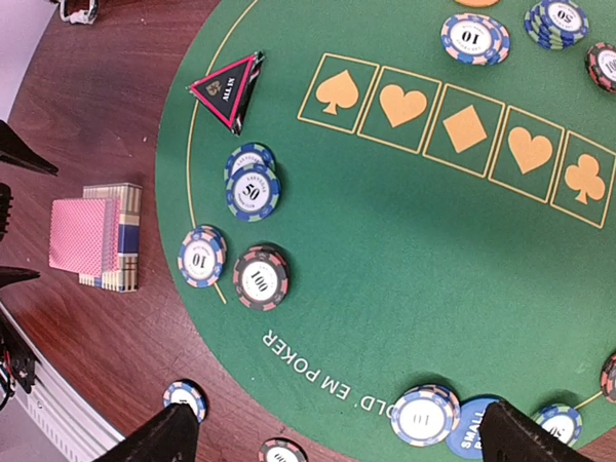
Query: left/right + up/down from the tool axis to the red-black triangle marker at (224, 91)
I need it in metres.
Result: Left 0.085 metres, up 0.097 metres.
Query: How far forward is the red-black triangle marker at (224, 91), measured from the fingertips along where the gripper points? I need it in metres.
Result: About 0.201 metres.
